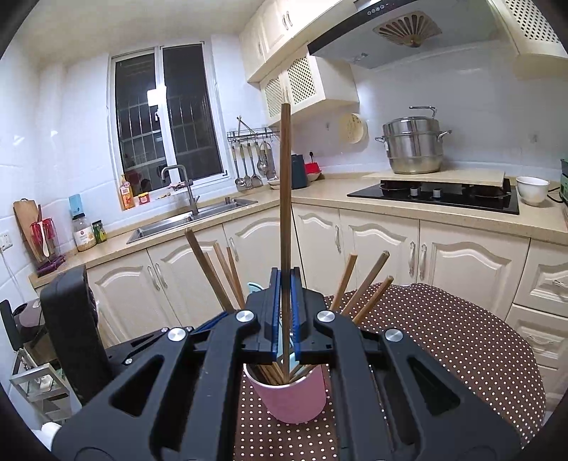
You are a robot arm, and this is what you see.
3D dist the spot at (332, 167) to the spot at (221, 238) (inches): 42.6
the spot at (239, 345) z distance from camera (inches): 2.5
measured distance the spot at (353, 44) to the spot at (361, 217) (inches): 33.5
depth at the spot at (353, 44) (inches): 30.7
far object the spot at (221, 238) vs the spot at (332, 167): spot at (332, 167)
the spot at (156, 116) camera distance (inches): 55.0
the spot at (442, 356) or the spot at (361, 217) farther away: spot at (361, 217)
